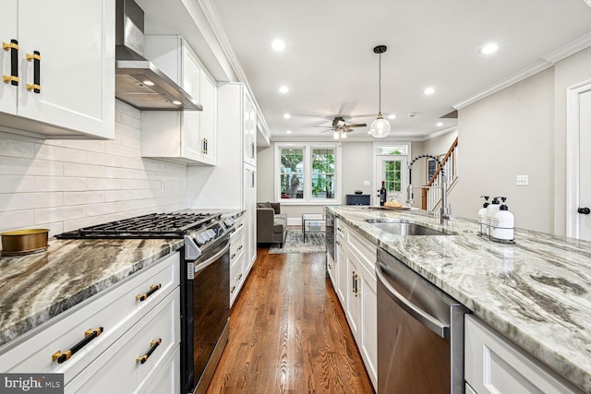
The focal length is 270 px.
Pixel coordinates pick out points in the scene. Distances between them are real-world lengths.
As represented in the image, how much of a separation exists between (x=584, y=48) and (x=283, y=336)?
13.9 ft

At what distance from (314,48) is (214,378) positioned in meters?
3.14

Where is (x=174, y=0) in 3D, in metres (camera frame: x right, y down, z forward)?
(-0.78, -1.26, 1.74)

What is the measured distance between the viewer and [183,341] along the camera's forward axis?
131 cm

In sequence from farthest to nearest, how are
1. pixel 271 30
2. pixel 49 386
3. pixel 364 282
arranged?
pixel 271 30, pixel 364 282, pixel 49 386

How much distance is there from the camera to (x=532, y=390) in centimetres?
49

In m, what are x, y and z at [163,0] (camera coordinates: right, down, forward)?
(-0.84, -1.26, 1.74)

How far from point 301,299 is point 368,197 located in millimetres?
5840

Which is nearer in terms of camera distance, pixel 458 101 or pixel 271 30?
pixel 271 30

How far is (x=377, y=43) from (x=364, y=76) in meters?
0.85

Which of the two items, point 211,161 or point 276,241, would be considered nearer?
point 211,161

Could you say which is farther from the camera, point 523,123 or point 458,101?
point 458,101

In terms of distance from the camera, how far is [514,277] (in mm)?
781

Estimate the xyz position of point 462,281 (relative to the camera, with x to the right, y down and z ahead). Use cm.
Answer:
(45, 23, 74)

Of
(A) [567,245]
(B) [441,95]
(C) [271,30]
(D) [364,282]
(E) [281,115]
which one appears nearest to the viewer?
(A) [567,245]

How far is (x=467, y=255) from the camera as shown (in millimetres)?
1029

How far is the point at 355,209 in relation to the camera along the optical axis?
3162mm

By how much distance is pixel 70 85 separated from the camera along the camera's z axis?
1.03m

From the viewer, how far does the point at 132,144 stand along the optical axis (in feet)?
6.84

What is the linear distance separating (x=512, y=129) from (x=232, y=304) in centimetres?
445

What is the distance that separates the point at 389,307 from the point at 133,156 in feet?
6.73

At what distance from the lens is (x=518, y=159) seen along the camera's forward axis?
384 centimetres

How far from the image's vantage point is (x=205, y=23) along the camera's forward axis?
222 cm
